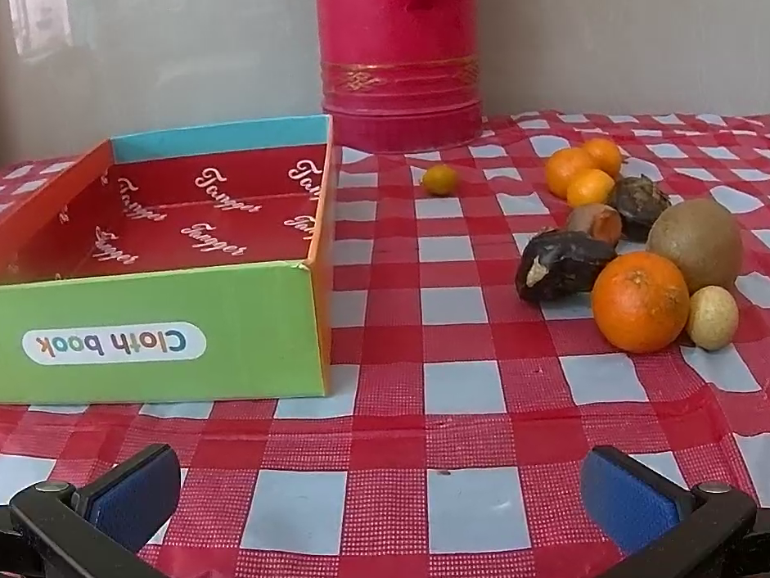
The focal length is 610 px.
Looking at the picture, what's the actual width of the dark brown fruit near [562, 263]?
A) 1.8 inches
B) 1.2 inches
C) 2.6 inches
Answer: B) 1.2 inches
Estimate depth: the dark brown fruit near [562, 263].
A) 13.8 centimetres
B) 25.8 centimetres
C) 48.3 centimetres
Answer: B) 25.8 centimetres
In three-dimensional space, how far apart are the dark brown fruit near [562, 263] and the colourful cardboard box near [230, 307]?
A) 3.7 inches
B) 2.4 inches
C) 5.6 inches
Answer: C) 5.6 inches
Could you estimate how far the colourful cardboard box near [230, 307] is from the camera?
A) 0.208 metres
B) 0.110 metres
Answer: A) 0.208 metres
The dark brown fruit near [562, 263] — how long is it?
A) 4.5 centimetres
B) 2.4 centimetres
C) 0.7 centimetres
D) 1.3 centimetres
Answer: A) 4.5 centimetres
